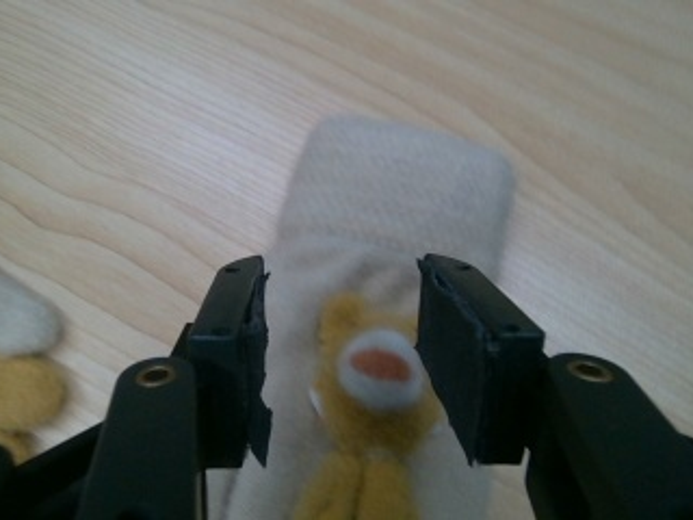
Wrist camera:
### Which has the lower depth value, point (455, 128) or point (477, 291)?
point (477, 291)

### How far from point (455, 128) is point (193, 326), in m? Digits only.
0.146

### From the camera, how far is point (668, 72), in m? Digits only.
0.204

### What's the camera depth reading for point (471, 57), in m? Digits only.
0.199

